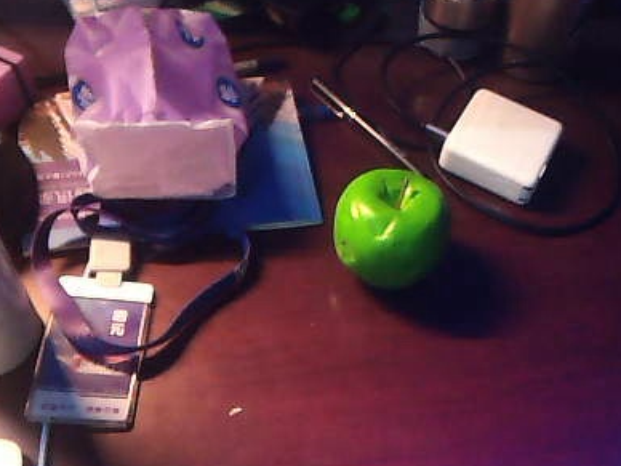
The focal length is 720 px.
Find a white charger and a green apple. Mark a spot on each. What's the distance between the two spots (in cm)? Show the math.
White charger: pixel (500, 143), depth ≈ 57.2 cm
Green apple: pixel (391, 233), depth ≈ 46.6 cm
Gap in the image plane ≈ 12.1 cm
Depth gap = 57.2 - 46.6 = 10.6 cm
Total distance = √(gap in the image plane² + depth gap²) = √(12.1² + 10.6²) = 16.1 cm
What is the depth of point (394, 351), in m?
0.495
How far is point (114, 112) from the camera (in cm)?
45.6
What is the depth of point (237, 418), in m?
0.456
